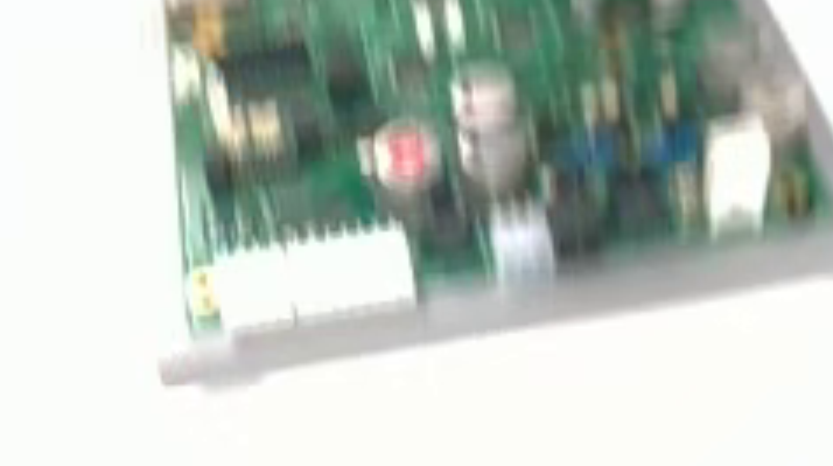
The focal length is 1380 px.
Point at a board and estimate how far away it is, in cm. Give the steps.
Position in the image: (442, 131)
Endpoints: (176, 179), (804, 74)
Span in pixels = √((804 − 176)² + (179 − 74)²) = 637 px
Real span ≈ 18.5 cm
Distance = focal length × real span / span in pixels = 1380 × 18.5 / 637 = 40.1 cm
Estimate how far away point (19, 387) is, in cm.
54.5
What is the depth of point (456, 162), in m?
0.39
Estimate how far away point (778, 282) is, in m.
0.36
